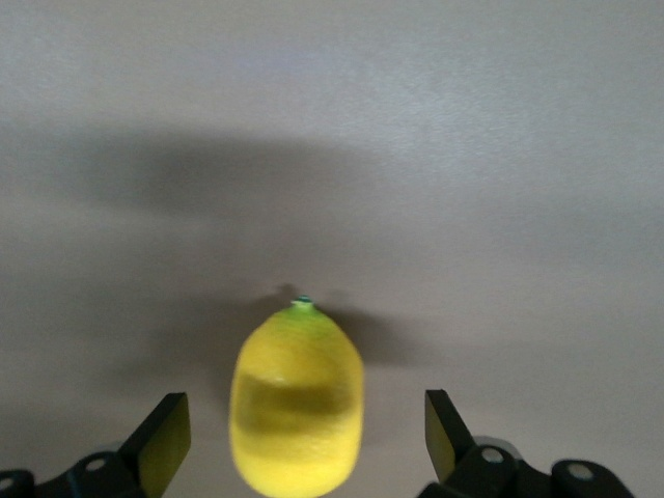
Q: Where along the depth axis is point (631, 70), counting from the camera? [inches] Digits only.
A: 7.1
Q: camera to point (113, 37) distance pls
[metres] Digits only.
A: 0.174
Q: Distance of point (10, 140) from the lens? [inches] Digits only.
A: 7.3
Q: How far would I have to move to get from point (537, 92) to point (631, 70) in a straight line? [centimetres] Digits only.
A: 4.3
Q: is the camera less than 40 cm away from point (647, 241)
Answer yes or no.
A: yes
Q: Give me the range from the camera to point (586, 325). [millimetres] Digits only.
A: 214
